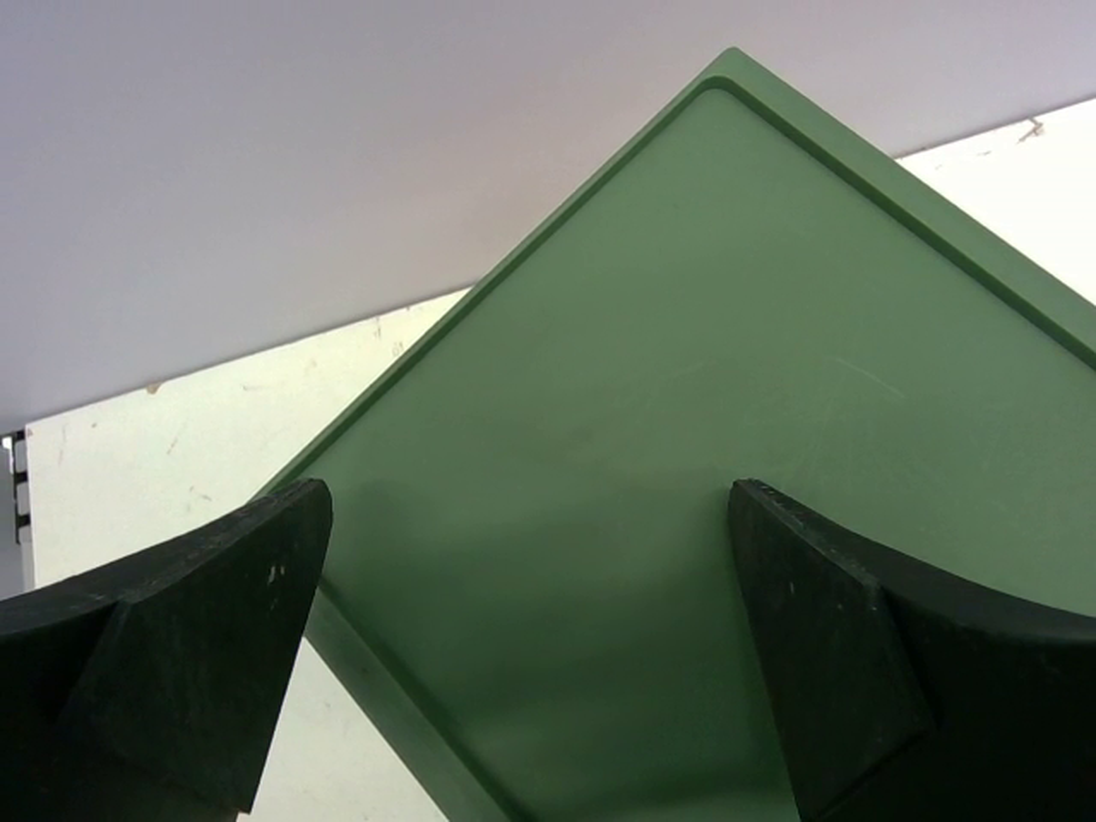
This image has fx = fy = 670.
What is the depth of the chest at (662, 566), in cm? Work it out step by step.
Physical size ≈ 17.4 cm
Edges: (426, 789), (1005, 244)
Size in pixels = √((1005 − 426)² + (789 − 244)²) = 795 px
Depth = focal length × physical size ÷ size in pixels = 670 × 17.4 ÷ 795 = 14.7 cm
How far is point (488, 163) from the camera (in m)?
0.30
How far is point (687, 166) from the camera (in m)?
0.16
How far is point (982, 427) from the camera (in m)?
0.14
